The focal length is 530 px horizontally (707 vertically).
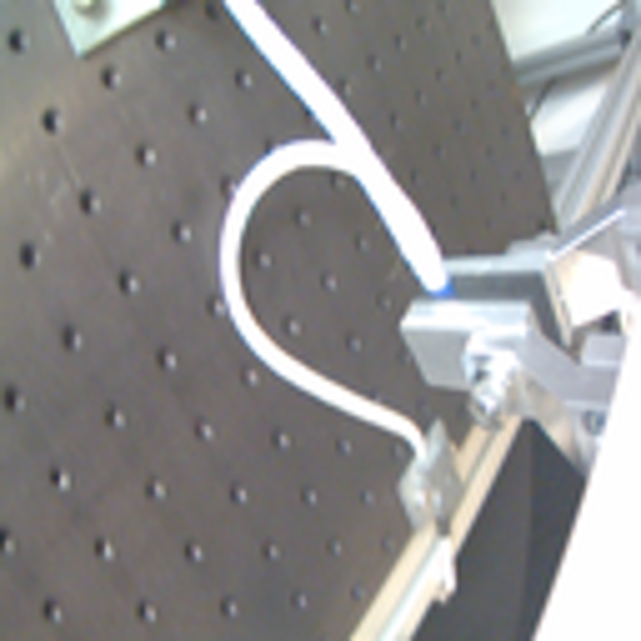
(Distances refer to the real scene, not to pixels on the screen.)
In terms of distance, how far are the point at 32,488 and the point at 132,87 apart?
0.109 metres

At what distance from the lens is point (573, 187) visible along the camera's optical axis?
0.462 metres

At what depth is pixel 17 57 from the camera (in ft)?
0.497

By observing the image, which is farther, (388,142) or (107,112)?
(388,142)

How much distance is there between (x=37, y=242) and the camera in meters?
0.157

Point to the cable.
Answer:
(242,317)

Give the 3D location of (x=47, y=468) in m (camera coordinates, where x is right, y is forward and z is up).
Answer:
(-0.089, 0.158, -0.035)

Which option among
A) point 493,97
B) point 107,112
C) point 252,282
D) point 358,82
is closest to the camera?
point 107,112

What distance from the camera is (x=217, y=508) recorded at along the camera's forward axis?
19.7cm

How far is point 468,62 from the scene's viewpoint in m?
0.302

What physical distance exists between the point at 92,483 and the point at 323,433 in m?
0.100

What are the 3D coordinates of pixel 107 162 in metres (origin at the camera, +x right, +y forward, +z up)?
(-0.072, 0.172, 0.042)

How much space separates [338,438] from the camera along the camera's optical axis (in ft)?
0.769

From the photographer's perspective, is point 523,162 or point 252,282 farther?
point 523,162

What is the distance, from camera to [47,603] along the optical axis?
0.159 m

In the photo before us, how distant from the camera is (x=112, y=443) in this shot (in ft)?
0.566

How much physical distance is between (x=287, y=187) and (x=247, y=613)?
133 millimetres

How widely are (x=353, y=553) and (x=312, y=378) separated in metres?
0.068
